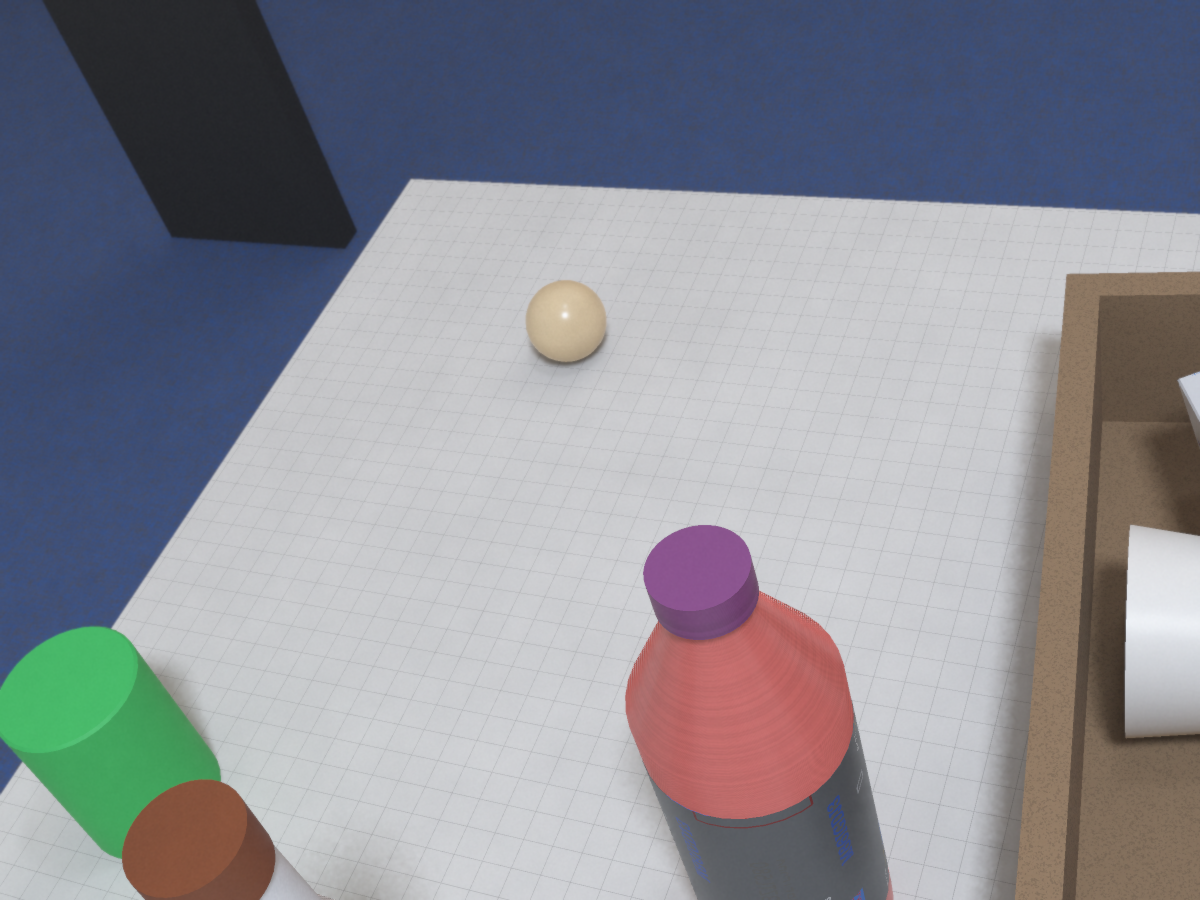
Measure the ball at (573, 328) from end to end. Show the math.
Actual span ≈ 3.9 cm
Endpoints: (537, 292), (594, 349)
Span in the image = sqrt((594 - 537)^2 + (349 - 292)^2) = 81 px
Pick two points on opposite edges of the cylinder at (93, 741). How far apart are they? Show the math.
Actual span ≈ 5.6 cm
Endpoints: (41, 782), (163, 687)
Span in the image = sqrt((163 - 41)^2 + (782 - 687)^2) = 155 px
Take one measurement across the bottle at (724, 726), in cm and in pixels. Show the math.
Actual span ≈ 6.4 cm
Endpoints: (637, 746), (851, 699)
Span in the image = sqrt((851 - 637)^2 + (746 - 699)^2) = 219 px
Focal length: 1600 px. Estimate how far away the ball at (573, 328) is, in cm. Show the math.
Depth = focal length * actual span / span in the image = 1600 * 3.9 / 81 = 77.0 cm
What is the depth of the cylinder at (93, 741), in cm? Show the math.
Depth = focal length * actual span / span in the image = 1600 * 5.6 / 155 = 57.8 cm
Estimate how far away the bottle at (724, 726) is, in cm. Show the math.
Depth = focal length * actual span / span in the image = 1600 * 6.4 / 219 = 46.8 cm
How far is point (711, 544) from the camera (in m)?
0.44
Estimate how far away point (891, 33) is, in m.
2.15
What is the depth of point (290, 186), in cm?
205.1
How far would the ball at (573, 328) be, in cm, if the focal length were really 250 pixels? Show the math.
Depth = focal length * actual span / span in the image = 250 * 3.9 / 81 = 12.0 cm
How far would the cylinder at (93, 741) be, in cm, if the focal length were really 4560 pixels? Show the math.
Depth = focal length * actual span / span in the image = 4560 * 5.6 / 155 = 164.7 cm
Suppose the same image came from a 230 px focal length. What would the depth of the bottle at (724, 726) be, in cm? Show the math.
Depth = focal length * actual span / span in the image = 230 * 6.4 / 219 = 6.7 cm
